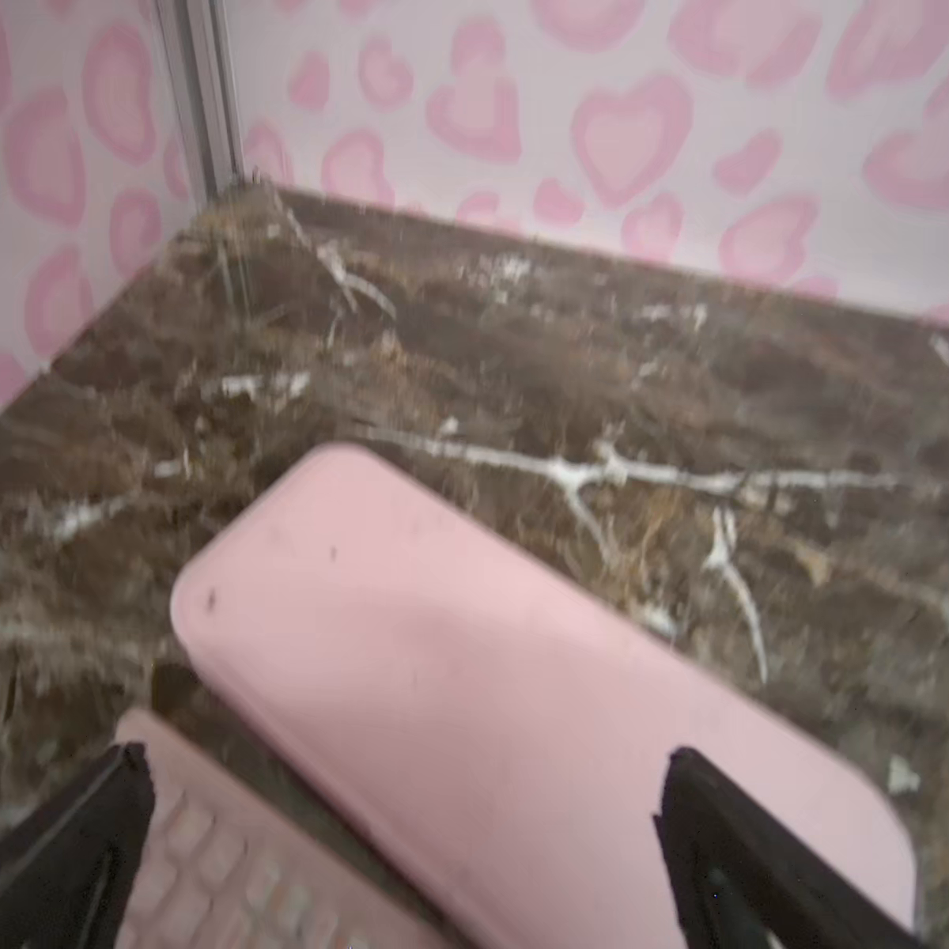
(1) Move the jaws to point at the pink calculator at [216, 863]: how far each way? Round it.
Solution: Left: 2 inches and down: 2 inches.
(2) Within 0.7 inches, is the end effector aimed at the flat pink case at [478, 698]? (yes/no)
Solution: No.
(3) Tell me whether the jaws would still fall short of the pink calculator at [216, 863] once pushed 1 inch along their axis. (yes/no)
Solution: No.
